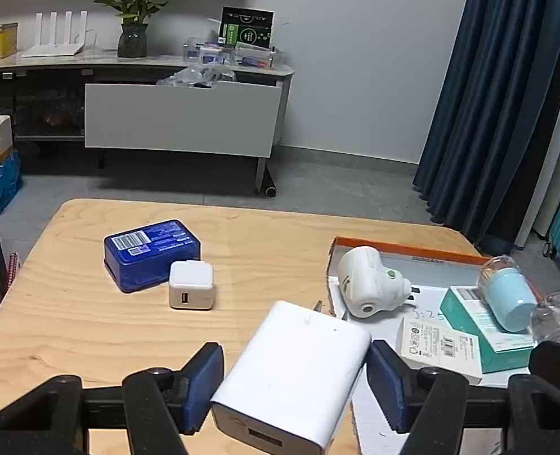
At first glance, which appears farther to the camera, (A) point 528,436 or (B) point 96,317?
(B) point 96,317

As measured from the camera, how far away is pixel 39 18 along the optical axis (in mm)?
1302

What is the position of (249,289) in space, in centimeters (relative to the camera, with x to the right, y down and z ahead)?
(-3.1, 6.1, 41.2)

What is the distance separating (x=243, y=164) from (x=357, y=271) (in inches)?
55.04

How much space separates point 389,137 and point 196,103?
99.7cm

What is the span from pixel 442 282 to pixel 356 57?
1.44 metres

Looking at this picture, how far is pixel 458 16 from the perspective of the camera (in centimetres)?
155.2

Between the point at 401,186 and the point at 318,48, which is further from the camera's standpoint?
the point at 401,186

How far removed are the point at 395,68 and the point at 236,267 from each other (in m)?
1.54

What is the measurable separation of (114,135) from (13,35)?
2.420ft

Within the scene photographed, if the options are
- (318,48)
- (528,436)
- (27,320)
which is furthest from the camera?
(318,48)

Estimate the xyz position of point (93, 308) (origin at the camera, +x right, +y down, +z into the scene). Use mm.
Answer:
(-170, 71, 350)

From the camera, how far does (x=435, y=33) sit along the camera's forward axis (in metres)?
1.59

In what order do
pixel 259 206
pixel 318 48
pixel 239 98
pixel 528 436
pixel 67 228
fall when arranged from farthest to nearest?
1. pixel 318 48
2. pixel 259 206
3. pixel 239 98
4. pixel 67 228
5. pixel 528 436

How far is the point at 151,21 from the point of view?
1.47 meters

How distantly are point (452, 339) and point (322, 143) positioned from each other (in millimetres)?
1580

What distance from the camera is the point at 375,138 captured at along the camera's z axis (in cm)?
185.7

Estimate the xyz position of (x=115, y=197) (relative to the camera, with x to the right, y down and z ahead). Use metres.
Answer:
(-0.555, -0.105, 1.342)

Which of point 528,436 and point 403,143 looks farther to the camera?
point 403,143

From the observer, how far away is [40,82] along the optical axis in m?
1.21

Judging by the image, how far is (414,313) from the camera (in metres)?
0.41

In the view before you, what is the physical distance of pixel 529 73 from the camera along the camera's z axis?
3.672ft

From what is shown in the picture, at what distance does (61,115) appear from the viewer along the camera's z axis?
4.284 ft
